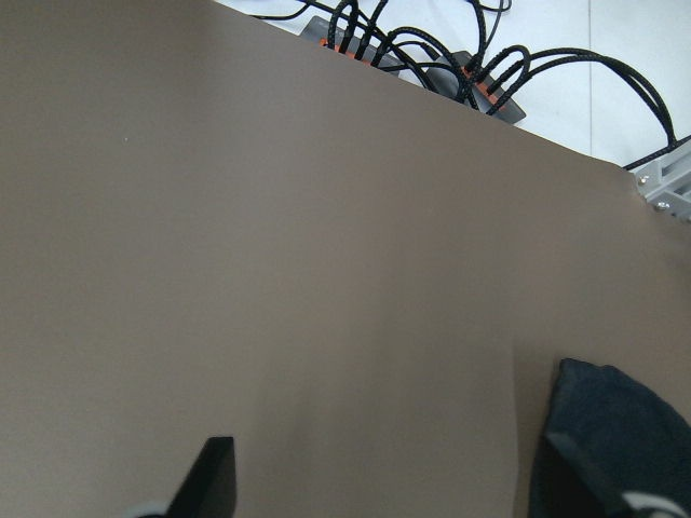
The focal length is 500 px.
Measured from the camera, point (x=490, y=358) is 31 centimeters away.
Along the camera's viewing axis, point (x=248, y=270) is 28 centimeters out.
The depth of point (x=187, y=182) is 29 centimeters.
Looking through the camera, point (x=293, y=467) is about 25 centimeters away.
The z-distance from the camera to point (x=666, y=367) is 35 centimeters.
